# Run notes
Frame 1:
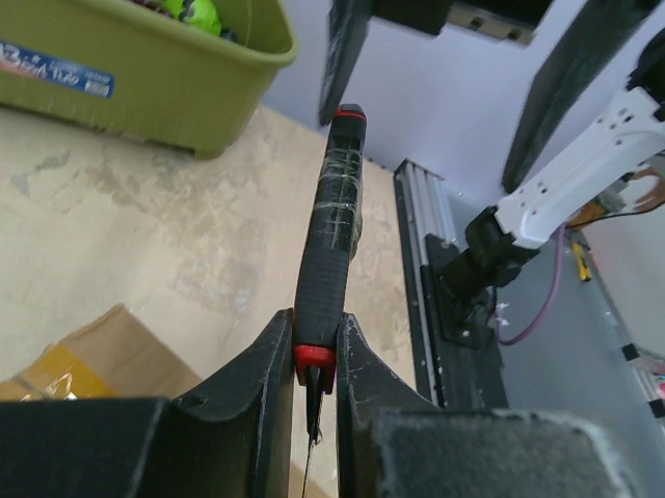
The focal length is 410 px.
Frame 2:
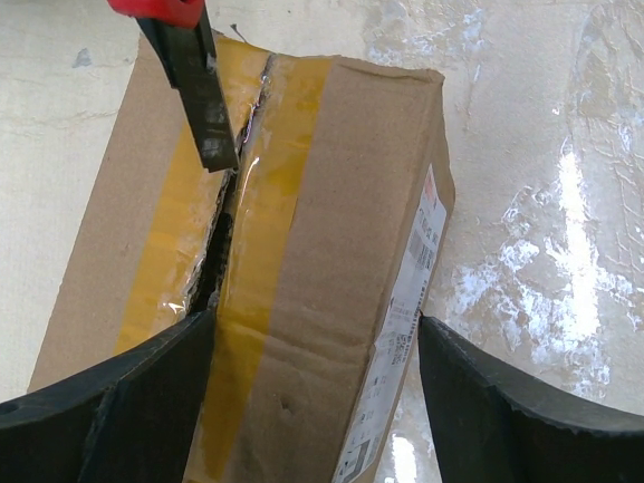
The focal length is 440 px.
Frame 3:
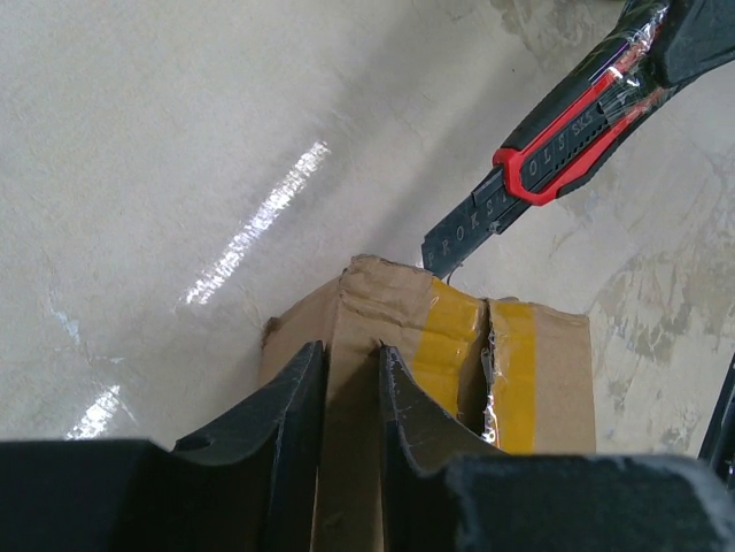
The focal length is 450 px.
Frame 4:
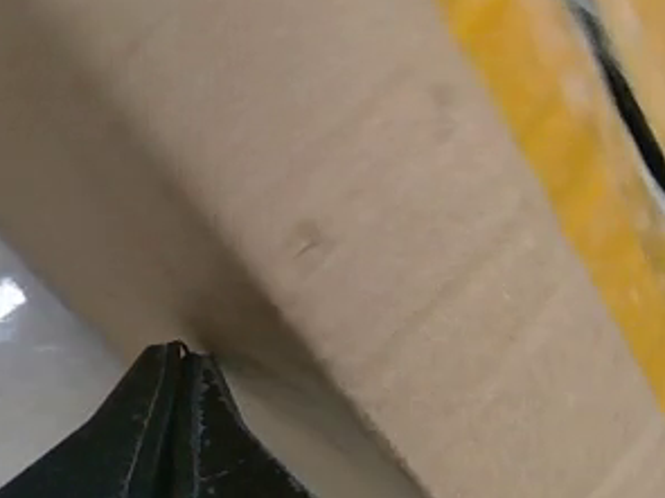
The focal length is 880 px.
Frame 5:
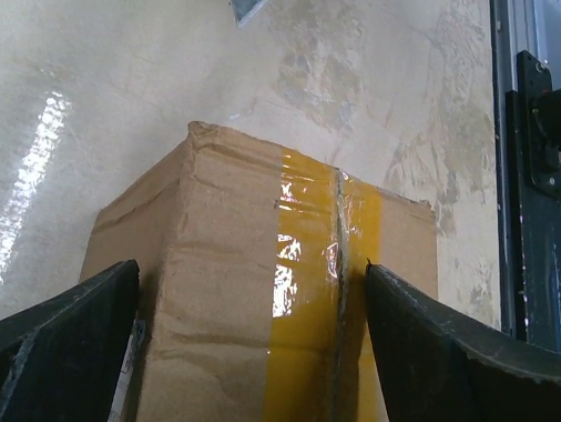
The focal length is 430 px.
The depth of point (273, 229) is 14 centimeters.
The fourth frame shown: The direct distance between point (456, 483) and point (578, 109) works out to 5 centimeters.
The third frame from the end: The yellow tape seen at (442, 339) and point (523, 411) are 4 centimeters apart.
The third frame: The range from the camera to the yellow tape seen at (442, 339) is 16 centimeters.
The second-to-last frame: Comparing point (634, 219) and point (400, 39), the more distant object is point (634, 219).
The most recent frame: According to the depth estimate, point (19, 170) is 22 centimeters from the camera.
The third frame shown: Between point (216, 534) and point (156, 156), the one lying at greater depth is point (156, 156).
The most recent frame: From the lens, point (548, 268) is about 50 centimeters away.
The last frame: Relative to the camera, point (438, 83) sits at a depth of 46 centimeters.
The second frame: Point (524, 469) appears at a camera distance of 7 centimeters.
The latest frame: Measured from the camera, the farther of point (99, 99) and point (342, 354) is point (99, 99).
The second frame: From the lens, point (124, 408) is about 9 centimeters away.
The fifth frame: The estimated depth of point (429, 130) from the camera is 44 centimeters.
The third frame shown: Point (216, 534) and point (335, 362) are 8 centimeters apart.
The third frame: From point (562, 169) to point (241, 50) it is 21 centimeters.
